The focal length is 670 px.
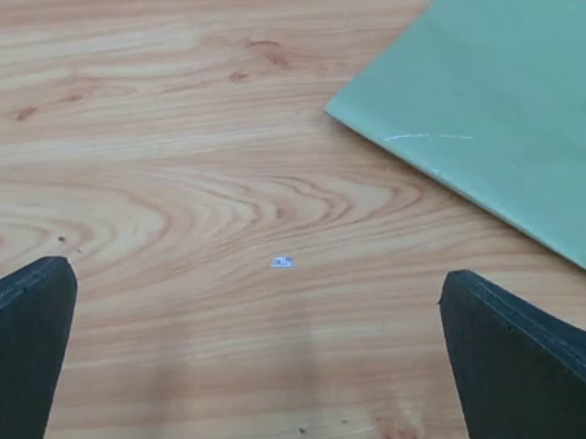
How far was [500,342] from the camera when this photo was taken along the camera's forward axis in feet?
0.386

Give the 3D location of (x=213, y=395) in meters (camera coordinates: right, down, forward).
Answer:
(-0.027, 0.059, 0.225)

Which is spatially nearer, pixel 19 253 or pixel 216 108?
pixel 19 253

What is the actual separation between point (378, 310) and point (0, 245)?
0.483 ft

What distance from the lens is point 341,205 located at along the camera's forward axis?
0.860 ft

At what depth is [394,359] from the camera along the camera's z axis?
9.09 inches

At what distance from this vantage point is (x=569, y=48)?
29.7 centimetres

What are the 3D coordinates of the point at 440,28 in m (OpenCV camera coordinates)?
(0.065, -0.086, 0.299)

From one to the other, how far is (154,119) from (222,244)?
7.0 cm

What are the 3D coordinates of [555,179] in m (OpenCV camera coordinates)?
(0.102, -0.016, 0.264)

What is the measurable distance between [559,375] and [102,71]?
0.256 metres

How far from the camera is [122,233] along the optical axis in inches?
10.11

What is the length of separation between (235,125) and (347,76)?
0.183 ft

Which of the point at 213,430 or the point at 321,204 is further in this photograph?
the point at 321,204

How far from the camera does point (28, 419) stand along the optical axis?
0.135 metres

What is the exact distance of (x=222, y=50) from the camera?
30.4 cm

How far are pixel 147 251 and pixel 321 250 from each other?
0.217 ft

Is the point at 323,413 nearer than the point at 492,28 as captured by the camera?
Yes

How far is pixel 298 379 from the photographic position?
228 mm

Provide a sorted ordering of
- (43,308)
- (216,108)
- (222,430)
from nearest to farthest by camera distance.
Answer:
(43,308), (222,430), (216,108)

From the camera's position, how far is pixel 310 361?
0.231 m

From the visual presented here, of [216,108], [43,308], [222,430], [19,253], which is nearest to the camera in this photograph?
[43,308]

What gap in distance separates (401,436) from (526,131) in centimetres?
13.3
